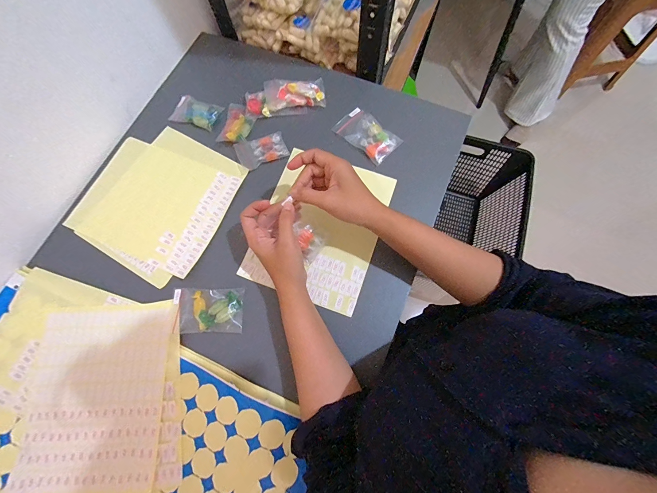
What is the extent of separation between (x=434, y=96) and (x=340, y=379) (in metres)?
1.862

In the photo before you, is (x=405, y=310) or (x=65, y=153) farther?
(x=65, y=153)

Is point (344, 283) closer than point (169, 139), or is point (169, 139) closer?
point (344, 283)

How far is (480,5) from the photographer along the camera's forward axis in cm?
136.5

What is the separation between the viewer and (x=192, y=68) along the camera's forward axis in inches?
21.02

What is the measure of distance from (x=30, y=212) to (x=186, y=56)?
1.181ft

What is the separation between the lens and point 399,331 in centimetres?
36.5

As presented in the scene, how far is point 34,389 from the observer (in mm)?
356

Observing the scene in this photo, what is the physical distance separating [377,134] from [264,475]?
18.02 inches

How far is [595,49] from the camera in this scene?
1.511m

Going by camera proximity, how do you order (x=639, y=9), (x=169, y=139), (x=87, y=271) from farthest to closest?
(x=639, y=9) > (x=169, y=139) > (x=87, y=271)

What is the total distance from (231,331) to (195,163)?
0.855 feet

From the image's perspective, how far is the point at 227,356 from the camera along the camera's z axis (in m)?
0.358

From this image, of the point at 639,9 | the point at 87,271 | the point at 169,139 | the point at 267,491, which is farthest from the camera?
the point at 639,9

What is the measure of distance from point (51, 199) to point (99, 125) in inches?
5.05

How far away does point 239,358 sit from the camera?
35.8 centimetres

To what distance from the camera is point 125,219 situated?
1.385 feet

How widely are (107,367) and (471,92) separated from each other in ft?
6.582

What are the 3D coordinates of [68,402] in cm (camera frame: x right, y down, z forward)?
(-31.4, 18.9, 35.0)

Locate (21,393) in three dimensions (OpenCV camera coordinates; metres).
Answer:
(-0.376, 0.180, 0.355)

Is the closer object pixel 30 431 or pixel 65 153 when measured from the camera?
pixel 30 431

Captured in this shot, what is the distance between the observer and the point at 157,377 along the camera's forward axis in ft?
1.161

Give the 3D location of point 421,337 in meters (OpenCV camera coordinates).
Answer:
(0.115, 0.112, 0.354)
